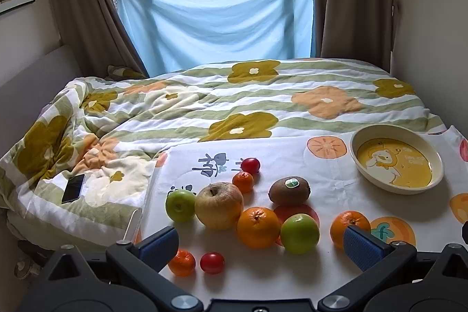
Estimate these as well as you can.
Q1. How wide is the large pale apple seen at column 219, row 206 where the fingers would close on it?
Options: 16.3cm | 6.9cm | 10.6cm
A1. 6.9cm

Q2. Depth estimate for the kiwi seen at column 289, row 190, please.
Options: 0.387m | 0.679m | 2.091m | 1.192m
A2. 0.387m

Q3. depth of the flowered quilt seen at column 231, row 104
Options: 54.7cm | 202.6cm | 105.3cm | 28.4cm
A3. 105.3cm

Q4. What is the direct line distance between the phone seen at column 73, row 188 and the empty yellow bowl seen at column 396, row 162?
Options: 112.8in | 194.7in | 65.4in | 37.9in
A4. 37.9in

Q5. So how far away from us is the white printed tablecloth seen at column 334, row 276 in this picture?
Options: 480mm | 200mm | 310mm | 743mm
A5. 310mm

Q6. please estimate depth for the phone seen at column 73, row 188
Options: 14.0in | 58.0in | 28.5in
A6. 28.5in

